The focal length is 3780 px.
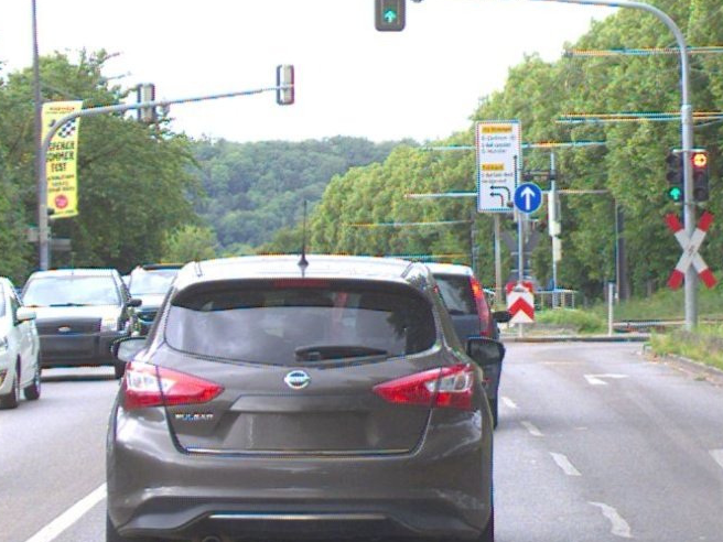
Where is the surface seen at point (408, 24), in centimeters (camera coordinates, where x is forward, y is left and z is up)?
(6128, -76, 396)

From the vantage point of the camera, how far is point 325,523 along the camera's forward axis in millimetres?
16183

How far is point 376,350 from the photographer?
54.0ft

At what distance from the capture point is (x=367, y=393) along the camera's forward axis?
16.3m

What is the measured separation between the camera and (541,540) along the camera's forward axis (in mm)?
20113

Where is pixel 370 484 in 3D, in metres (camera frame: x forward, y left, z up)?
(16.16, -0.04, -0.91)

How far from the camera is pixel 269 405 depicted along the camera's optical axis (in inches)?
642

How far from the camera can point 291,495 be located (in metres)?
16.2

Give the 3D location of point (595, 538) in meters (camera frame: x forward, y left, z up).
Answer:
(20.32, -1.26, -1.43)

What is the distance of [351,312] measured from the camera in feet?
54.9

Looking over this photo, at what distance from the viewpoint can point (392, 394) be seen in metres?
16.3

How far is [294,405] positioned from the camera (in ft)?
53.5
